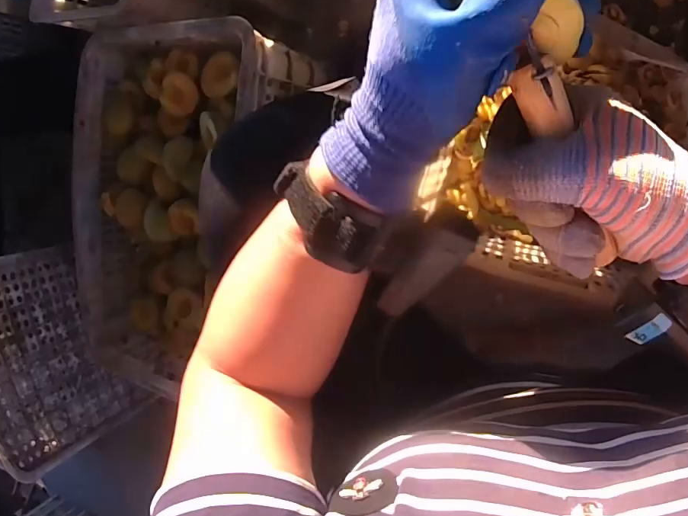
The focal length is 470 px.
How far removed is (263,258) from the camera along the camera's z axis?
259 millimetres

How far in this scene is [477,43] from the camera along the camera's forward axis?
15.7 centimetres

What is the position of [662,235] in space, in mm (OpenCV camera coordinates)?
(146, -6, 181)

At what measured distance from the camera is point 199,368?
0.283 m

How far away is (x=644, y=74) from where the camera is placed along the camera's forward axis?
534 mm

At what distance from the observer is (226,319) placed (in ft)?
0.893

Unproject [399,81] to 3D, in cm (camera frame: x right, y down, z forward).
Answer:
(2.1, -7.3, 18.4)

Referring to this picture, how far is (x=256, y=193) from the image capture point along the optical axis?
1.022ft

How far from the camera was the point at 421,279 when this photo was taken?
0.257m

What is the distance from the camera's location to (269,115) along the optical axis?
0.339 m

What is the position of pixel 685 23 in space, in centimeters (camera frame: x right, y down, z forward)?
(52.2, -36.4, 52.2)

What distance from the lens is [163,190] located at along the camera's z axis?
0.673 m
